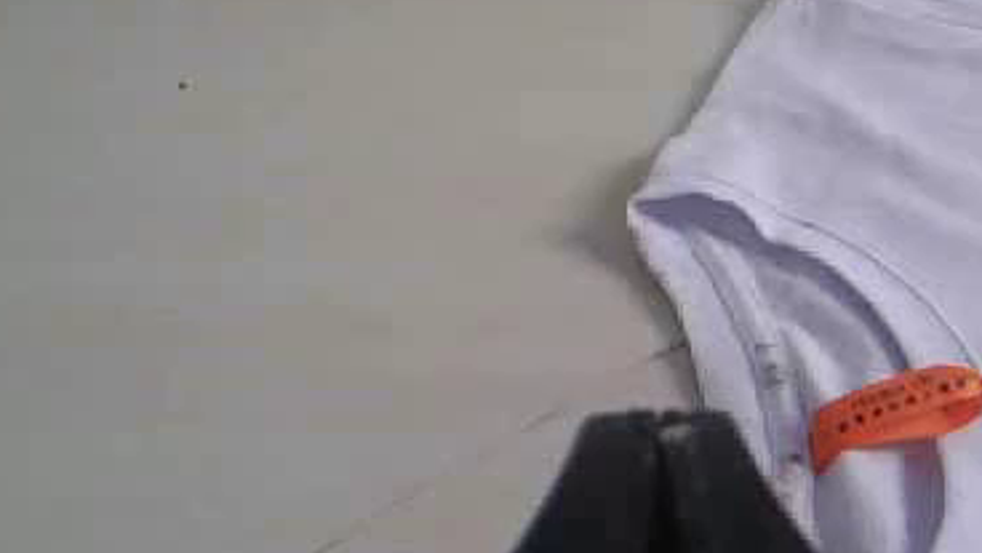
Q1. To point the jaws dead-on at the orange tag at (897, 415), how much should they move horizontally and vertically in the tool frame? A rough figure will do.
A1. Right 7 centimetres; down 11 centimetres

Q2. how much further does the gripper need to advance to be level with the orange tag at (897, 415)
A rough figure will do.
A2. 20 centimetres

